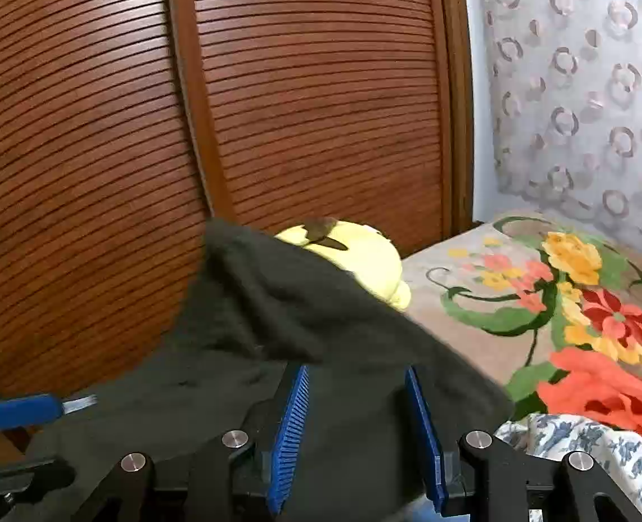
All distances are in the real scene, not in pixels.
straight-line distance the spot at pixel <427, 281> to the spot at pixel <302, 21> = 65.4 centimeters
range offset the spot at pixel <427, 281> behind the spot at pixel <102, 125> = 24.9 centimeters
camera depth of the spot at pixel <302, 21> = 67.1 centimeters
relative depth the spot at pixel <406, 192> wrt the spot at pixel <96, 185> = 45.9 centimeters
